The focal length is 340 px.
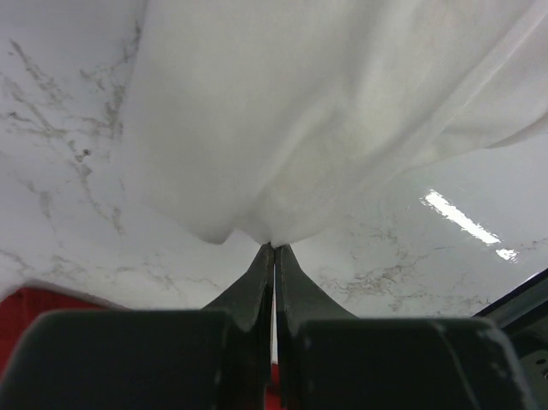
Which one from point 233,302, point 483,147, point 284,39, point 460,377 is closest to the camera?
point 460,377

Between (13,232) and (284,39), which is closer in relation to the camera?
(284,39)

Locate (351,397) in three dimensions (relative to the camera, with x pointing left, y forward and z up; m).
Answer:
(-0.007, 0.029, -0.017)

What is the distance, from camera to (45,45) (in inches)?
4.90

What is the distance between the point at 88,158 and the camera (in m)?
0.150

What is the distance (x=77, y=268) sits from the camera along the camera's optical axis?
188mm

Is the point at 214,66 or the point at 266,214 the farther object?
the point at 266,214

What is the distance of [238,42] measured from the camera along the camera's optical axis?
123 mm

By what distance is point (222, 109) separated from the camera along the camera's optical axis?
0.137m

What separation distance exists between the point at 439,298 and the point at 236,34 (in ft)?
0.605

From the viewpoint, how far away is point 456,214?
0.168 meters

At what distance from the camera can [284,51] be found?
0.125 meters

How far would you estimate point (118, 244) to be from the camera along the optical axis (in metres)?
0.178

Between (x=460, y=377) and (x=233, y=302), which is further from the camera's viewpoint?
(x=233, y=302)

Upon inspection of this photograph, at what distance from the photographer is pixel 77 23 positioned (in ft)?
0.395

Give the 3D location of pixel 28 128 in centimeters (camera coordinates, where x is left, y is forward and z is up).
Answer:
(10.4, 14.2, 3.2)

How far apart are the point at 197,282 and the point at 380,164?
0.120 m

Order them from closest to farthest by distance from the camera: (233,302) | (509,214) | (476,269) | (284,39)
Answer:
(233,302) → (284,39) → (509,214) → (476,269)

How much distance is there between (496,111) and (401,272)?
9.6 centimetres

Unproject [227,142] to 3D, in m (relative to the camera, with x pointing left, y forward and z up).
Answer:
(0.020, 0.146, 0.027)

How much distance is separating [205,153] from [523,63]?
13.1 cm

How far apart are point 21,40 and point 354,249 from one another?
0.169m
